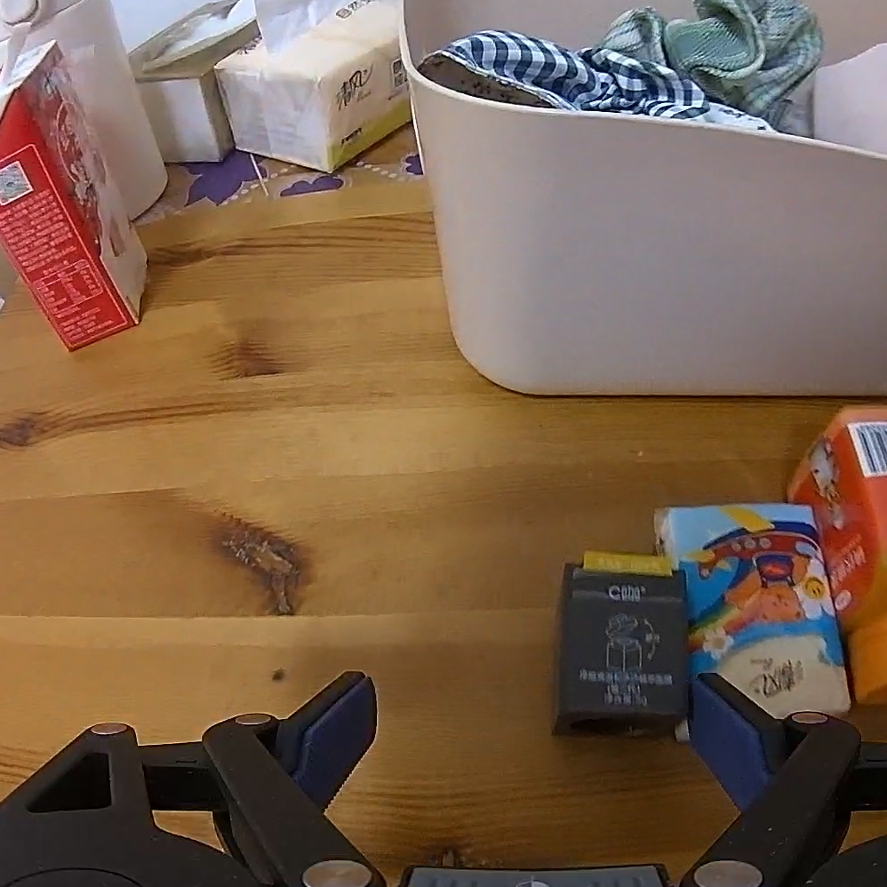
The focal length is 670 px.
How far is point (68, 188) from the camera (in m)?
0.179
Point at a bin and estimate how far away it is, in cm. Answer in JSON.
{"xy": [611, 254], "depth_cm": 16.1}
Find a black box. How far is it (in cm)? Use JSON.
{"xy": [621, 664], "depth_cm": 16.4}
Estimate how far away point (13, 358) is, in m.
0.242
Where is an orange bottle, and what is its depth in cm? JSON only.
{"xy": [878, 483], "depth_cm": 16.4}
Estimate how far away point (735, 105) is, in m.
0.176
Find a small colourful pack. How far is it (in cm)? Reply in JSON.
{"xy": [759, 595], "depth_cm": 17.9}
